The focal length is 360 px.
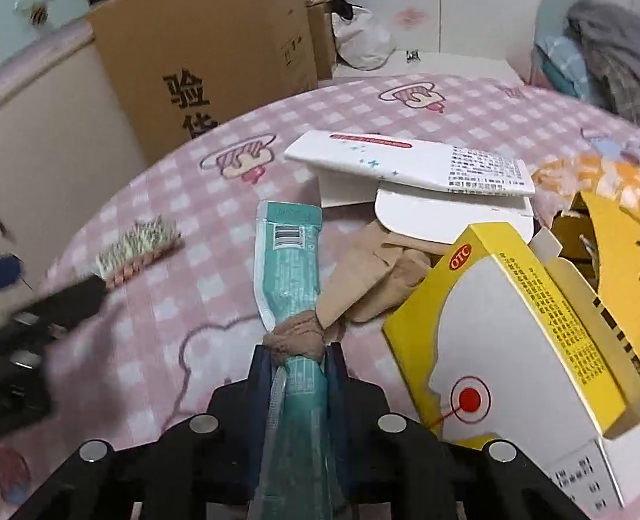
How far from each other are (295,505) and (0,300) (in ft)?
2.57

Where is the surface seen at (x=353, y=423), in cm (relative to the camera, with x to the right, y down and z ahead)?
(0.9, 3.9, 8.1)

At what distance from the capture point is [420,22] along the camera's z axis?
108.9 centimetres

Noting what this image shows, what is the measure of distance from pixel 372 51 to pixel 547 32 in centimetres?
69.4

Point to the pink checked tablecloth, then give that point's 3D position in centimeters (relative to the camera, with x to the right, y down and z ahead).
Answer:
(177, 326), at (-6.1, 2.9, 14.6)

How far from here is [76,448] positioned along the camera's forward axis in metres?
0.11

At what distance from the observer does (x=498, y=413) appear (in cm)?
8.4

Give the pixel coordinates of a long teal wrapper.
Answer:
(289, 278)

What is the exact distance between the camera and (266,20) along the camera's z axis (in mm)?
595

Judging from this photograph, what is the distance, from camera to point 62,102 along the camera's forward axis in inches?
24.31

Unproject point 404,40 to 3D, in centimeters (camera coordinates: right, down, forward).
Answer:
(32.9, -82.3, 116.2)

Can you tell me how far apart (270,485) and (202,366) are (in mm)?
60

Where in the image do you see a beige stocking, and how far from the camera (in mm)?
[378, 267], 126 mm

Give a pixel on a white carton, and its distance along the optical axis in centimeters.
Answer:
[413,166], 13.9 centimeters

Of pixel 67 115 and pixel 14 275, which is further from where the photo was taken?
pixel 67 115

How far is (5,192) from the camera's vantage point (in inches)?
20.32

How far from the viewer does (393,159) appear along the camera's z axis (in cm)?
14.3

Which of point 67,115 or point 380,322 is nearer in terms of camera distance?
point 380,322

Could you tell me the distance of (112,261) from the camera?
0.17 metres

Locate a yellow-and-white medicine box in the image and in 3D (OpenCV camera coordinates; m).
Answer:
[520,348], at (0.052, 0.023, 0.082)

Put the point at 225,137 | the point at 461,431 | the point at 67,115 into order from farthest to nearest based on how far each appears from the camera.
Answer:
the point at 67,115, the point at 225,137, the point at 461,431

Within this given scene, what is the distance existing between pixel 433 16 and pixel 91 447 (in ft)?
4.73
